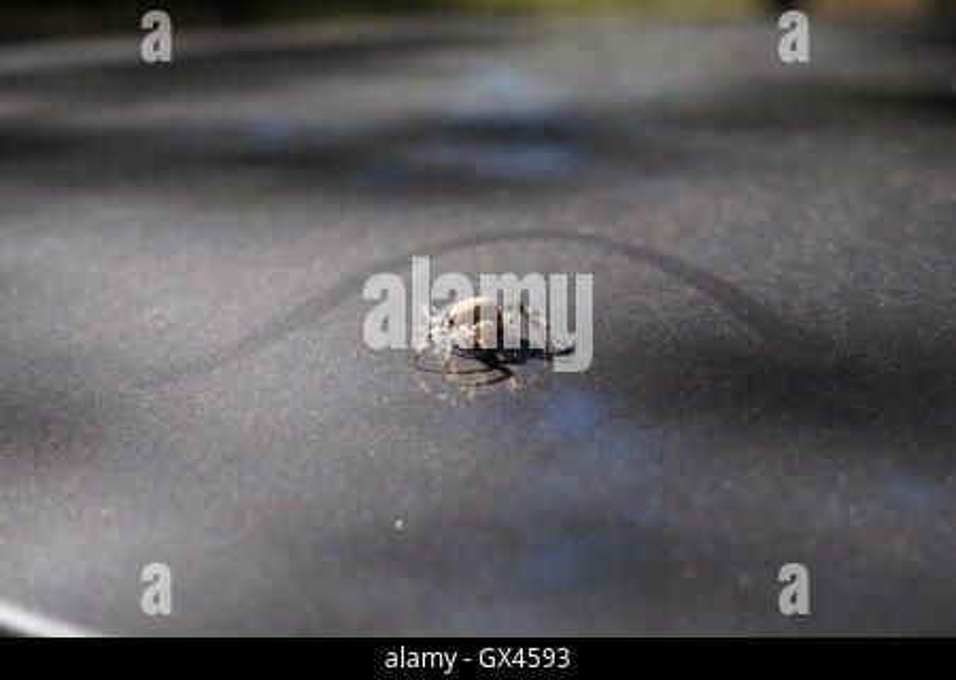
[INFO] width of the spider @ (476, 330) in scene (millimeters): 17
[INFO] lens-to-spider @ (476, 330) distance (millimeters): 207
